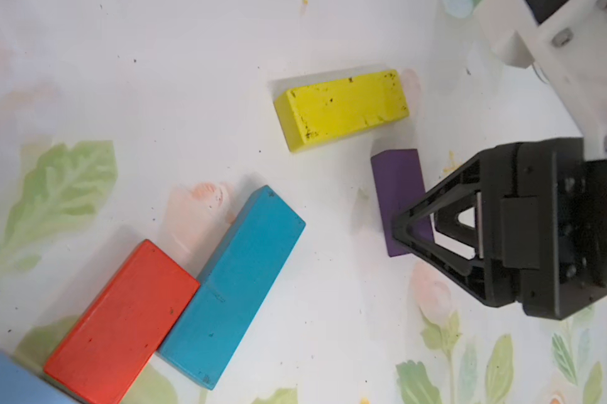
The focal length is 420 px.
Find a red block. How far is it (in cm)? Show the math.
Position in the image: (98, 360)
Edge pixels: (92, 303), (156, 348)
Span in pixels = √((156 - 92)² + (348 - 303)²) = 78 px
Real span ≈ 3.0 cm
Depth = focal length · real span / span in pixels = 420 · 3.0 / 78 = 16.2 cm
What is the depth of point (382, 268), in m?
0.264
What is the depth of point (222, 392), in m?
0.203
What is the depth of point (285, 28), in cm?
24.7
